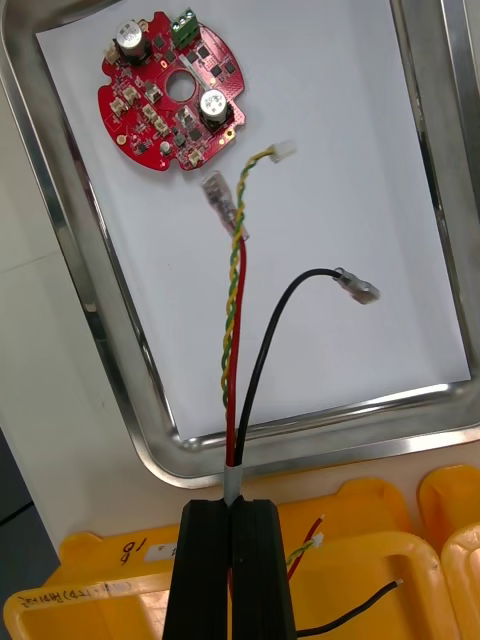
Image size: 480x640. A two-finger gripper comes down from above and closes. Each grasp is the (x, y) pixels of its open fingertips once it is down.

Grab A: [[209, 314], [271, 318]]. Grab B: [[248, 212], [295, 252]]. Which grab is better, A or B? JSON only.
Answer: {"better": "A", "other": "slips"}

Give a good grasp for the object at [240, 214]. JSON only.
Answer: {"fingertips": [[208, 284], [275, 209]]}

